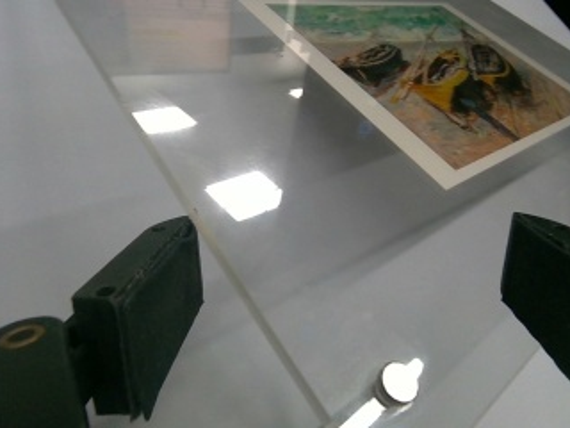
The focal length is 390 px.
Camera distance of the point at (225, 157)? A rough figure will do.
Around 6 in.
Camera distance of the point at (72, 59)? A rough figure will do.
Around 6 in.
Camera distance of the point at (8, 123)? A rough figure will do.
Around 5 in.
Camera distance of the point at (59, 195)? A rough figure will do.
Around 5 in.
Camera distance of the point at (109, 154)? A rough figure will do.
Around 6 in.
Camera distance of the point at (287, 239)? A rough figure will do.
Around 6 in.
